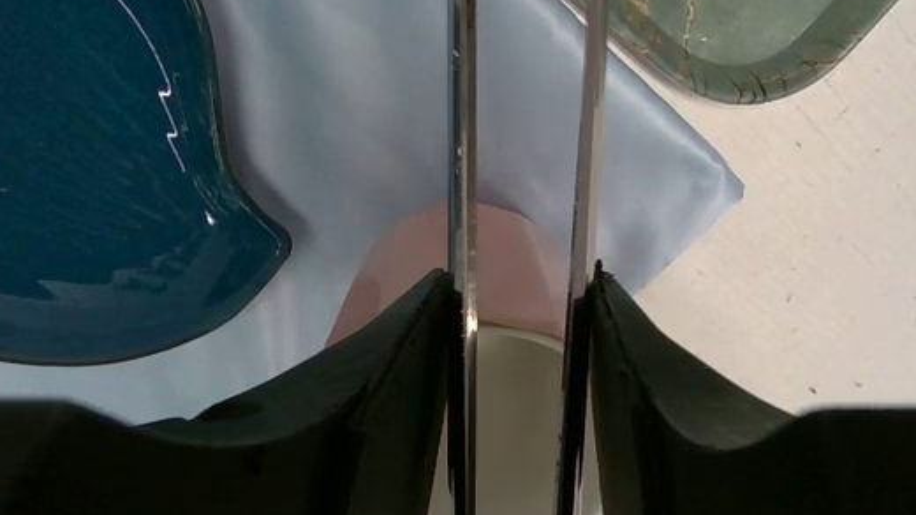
1. Would shoving the dark blue leaf-shaped plate at (129, 246) rightward bring it closer to the middle of the picture?
[a] no
[b] yes
[b] yes
2. If a printed copy of the photo were rotated by 180 degrees once, where would the dark blue leaf-shaped plate at (129, 246) be, right or left?
[a] right
[b] left
[a] right
